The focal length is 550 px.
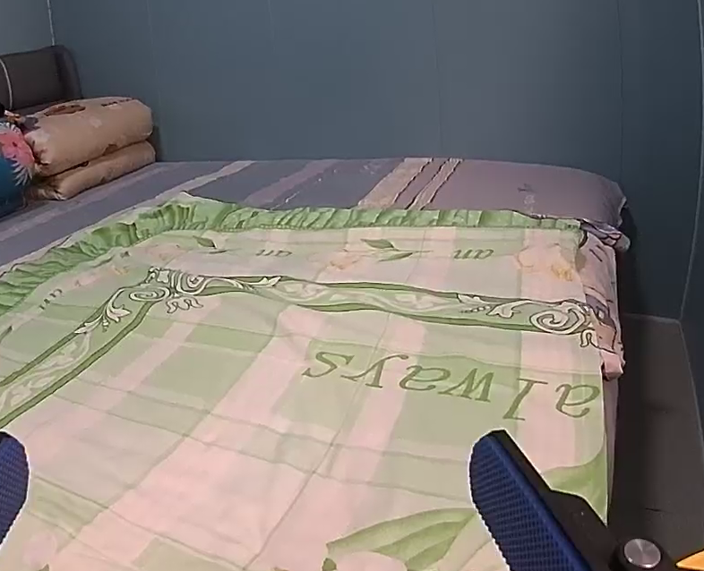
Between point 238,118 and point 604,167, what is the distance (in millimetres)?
1337

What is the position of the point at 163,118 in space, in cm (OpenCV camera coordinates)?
(-78.3, -71.5, 216.7)

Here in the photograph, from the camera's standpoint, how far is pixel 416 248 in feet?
3.074

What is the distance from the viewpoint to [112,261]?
1043 millimetres

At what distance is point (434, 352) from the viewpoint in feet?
2.148

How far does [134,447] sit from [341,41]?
1.598 metres

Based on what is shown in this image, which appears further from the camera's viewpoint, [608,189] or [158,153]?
[158,153]

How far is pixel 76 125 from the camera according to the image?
1.757m

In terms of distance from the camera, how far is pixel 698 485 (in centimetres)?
96.9

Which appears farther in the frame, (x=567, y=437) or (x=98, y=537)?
(x=567, y=437)

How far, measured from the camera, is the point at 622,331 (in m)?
1.601

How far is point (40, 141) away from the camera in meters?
1.603

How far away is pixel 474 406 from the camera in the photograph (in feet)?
1.814

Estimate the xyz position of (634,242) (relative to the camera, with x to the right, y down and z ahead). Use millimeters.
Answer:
(919, -133, 1607)

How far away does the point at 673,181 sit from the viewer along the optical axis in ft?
4.863

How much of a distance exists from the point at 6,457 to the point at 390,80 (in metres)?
1.812

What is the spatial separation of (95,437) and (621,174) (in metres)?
1.595

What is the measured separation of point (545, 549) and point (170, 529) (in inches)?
15.98

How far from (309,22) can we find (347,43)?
16.4 centimetres

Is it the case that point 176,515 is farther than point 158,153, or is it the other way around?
point 158,153

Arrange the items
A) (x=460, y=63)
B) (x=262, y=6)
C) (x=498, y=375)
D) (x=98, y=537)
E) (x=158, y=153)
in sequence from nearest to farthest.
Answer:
(x=98, y=537) < (x=498, y=375) < (x=460, y=63) < (x=262, y=6) < (x=158, y=153)

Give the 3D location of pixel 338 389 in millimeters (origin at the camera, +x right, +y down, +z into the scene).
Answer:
(-14, 115, 602)

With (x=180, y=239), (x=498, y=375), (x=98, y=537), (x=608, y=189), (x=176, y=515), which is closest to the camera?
(x=98, y=537)
